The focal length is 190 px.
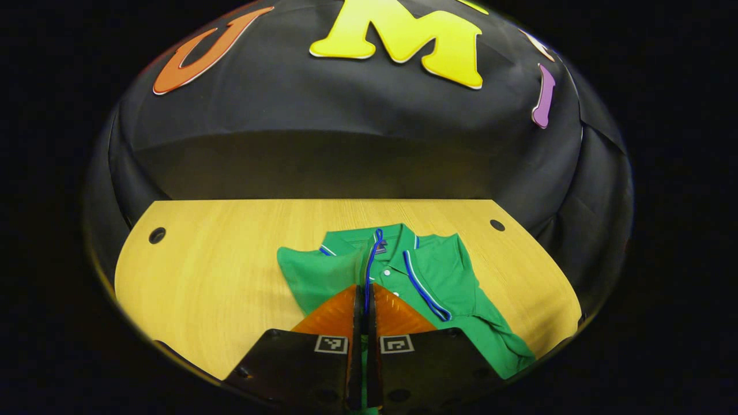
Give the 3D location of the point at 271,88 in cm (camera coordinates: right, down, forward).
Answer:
(-15.1, -21.7, 19.8)

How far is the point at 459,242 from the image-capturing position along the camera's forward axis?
0.32 metres

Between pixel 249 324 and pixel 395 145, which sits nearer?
pixel 249 324

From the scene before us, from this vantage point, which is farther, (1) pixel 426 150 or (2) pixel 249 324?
(1) pixel 426 150

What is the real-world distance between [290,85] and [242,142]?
0.13m

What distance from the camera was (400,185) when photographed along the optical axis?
0.39 m

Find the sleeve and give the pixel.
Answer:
[372,259]

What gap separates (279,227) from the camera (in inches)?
11.40

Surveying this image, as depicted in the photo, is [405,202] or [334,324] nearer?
[334,324]

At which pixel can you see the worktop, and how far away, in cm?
(219, 276), 17.8 cm

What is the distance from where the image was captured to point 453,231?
34.9 centimetres

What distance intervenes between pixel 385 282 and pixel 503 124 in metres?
0.46

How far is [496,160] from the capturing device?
37.9 centimetres

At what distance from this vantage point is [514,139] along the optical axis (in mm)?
334

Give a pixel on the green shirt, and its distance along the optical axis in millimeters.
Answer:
[438,288], 228 millimeters

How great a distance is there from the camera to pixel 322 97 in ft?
0.75

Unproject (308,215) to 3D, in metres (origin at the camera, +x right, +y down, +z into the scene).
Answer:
(-0.110, 0.012, 0.327)

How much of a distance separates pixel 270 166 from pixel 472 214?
480 mm

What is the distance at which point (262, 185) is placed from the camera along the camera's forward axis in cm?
30.7

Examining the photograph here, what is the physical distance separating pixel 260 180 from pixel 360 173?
190 millimetres
